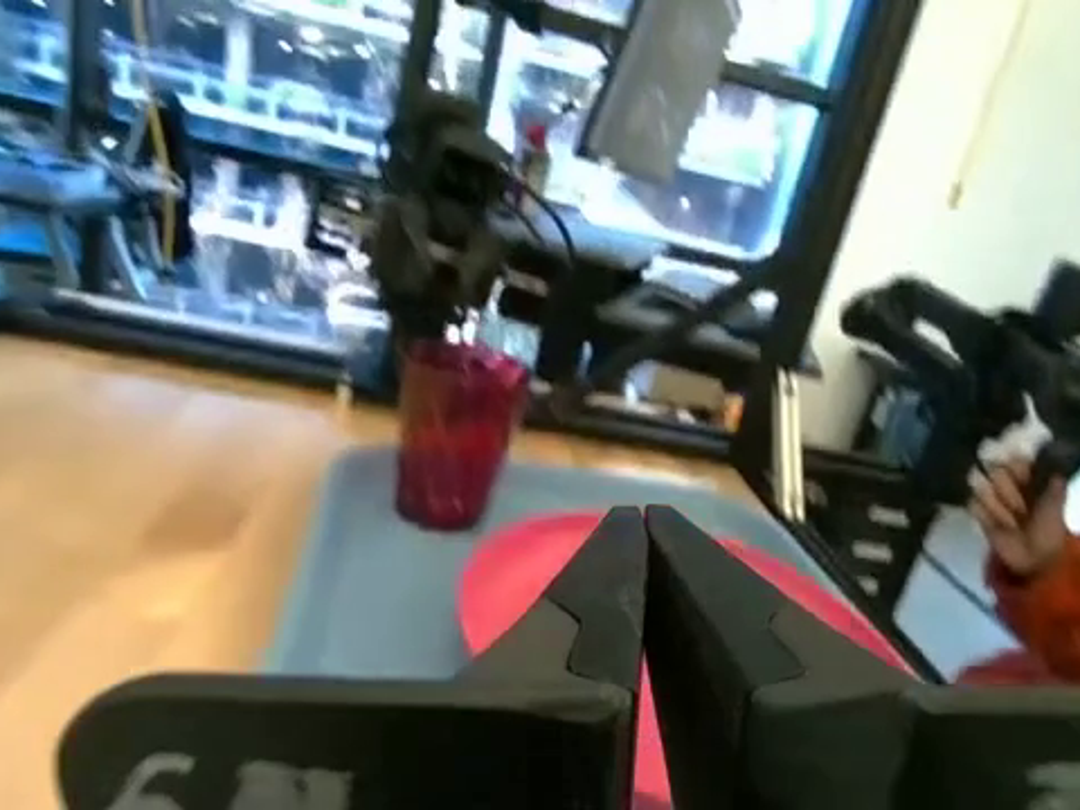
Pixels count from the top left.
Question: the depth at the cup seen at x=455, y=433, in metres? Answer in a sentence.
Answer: Measured from the camera, the cup seen at x=455, y=433 is 0.481 m away.

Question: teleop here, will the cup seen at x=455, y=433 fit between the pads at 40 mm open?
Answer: no

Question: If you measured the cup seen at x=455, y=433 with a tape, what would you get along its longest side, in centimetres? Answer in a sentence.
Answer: The estimate for the length of the cup seen at x=455, y=433 is 13.2 cm.

